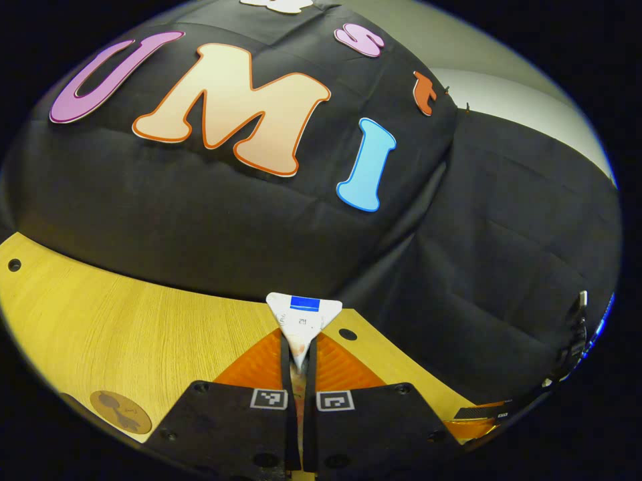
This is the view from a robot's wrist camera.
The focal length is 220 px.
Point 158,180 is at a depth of 29.1cm.
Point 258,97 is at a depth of 31.5cm.
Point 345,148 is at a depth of 47.2cm.
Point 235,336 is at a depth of 33.7cm.
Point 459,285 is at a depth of 62.7cm.
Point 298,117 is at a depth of 37.8cm.
